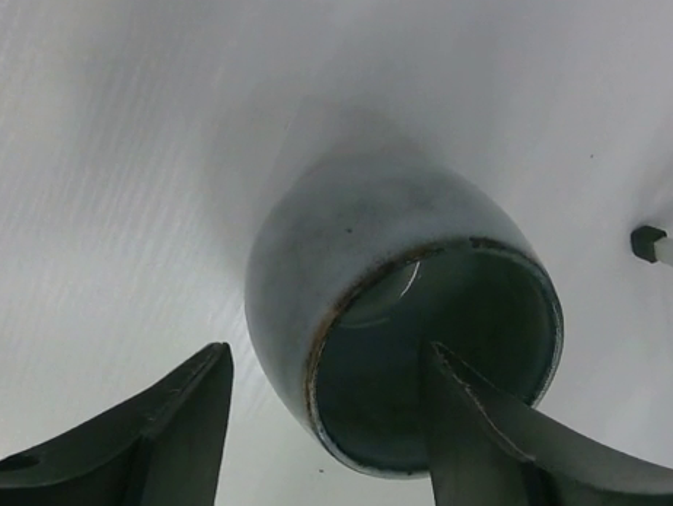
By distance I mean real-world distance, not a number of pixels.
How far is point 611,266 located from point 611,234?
17 mm

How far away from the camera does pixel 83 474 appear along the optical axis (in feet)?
0.206

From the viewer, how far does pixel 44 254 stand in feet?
0.667

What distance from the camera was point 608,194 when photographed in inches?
10.27

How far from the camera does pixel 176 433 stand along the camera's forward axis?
0.092m

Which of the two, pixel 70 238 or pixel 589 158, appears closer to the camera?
pixel 70 238

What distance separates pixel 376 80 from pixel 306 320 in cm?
10.5

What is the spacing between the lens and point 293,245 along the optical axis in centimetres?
16.8

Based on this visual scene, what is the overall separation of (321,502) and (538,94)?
21.7 cm

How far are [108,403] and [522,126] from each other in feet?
0.676

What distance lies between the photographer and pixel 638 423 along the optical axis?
0.329m

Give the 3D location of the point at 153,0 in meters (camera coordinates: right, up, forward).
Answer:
(-0.059, 0.081, 0.184)

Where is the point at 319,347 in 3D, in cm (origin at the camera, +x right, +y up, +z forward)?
(-0.4, -2.5, 14.8)

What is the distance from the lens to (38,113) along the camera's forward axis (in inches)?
7.33

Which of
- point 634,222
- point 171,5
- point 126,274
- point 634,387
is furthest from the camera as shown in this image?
point 634,387

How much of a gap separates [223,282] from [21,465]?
159mm

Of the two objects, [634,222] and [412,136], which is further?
[634,222]

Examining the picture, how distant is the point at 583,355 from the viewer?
0.295 meters

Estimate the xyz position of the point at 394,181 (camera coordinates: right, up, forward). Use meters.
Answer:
(0.017, 0.021, 0.169)

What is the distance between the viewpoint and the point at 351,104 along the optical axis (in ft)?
0.701

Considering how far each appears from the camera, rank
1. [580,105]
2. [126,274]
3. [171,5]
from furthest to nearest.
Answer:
[580,105], [126,274], [171,5]

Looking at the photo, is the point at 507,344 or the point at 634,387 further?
the point at 634,387

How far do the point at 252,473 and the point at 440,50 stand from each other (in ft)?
0.666
